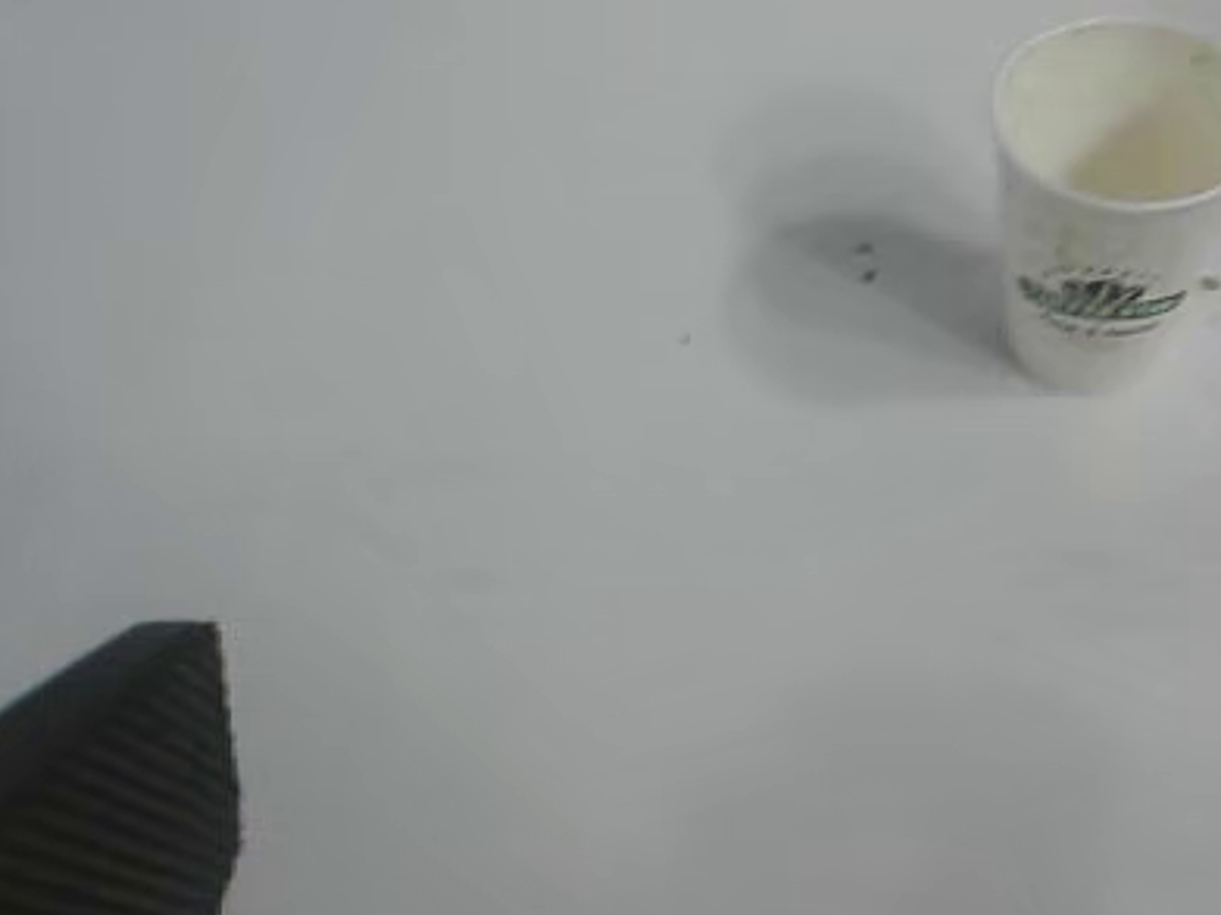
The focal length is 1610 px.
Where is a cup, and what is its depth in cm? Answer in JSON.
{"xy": [1125, 123], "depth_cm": 57.4}
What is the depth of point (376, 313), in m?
0.612
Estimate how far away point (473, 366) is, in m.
0.597
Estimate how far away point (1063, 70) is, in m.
0.552
